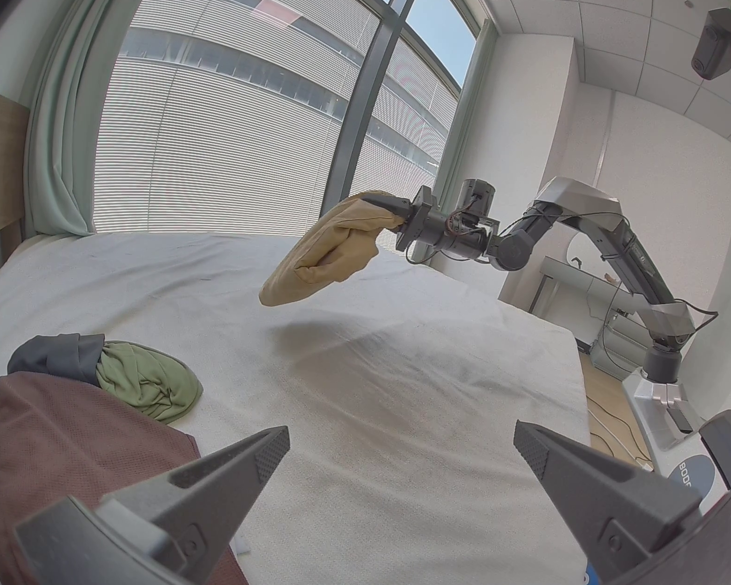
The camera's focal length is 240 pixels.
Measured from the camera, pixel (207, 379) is 11 inches away.
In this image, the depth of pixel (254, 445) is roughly 3 inches.
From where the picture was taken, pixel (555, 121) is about 56 inches away.
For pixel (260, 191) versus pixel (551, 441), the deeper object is pixel (260, 191).
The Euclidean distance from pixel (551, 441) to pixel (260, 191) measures 58 inches.
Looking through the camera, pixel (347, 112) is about 54 inches away.
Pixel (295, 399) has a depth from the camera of 12 inches.
